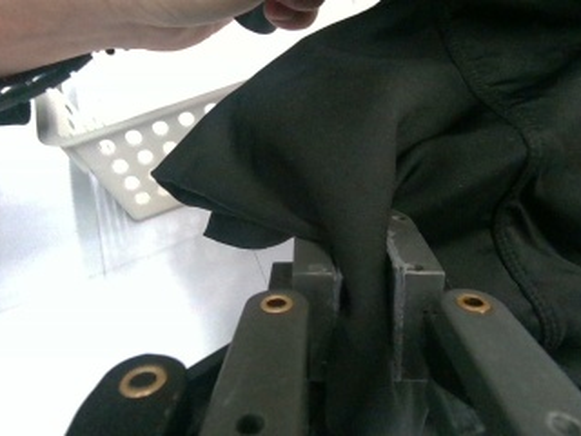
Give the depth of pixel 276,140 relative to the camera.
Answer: 10.4 cm
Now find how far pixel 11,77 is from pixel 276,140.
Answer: 14.3 cm
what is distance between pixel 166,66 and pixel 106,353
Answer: 24.6 cm
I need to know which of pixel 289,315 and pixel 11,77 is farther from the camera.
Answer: pixel 11,77
